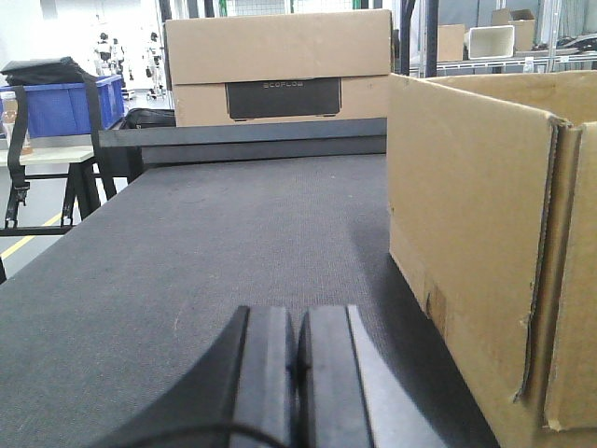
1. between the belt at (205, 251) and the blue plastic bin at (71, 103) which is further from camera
the blue plastic bin
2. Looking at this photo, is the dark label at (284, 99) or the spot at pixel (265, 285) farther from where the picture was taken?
the dark label at (284, 99)
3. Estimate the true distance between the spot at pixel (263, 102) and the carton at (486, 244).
30.2 inches
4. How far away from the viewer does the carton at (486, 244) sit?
10.4 inches
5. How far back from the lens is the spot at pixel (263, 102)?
38.4 inches
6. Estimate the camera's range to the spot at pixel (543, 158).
7.9 inches
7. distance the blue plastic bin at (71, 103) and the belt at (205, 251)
41.7 inches
